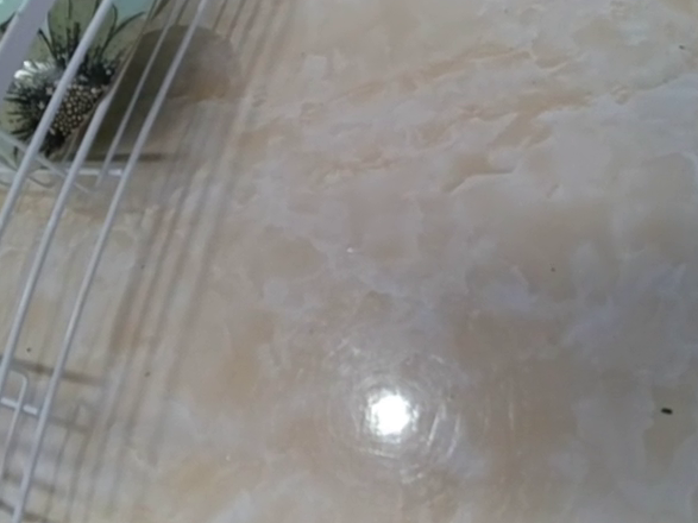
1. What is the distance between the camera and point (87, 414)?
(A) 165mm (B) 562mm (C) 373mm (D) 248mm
(D)
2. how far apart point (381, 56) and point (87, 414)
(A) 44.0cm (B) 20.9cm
(B)
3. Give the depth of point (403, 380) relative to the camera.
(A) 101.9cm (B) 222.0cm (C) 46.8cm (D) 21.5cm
(D)
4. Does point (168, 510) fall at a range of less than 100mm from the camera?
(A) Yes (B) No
(B)
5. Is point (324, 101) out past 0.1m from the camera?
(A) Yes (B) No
(A)
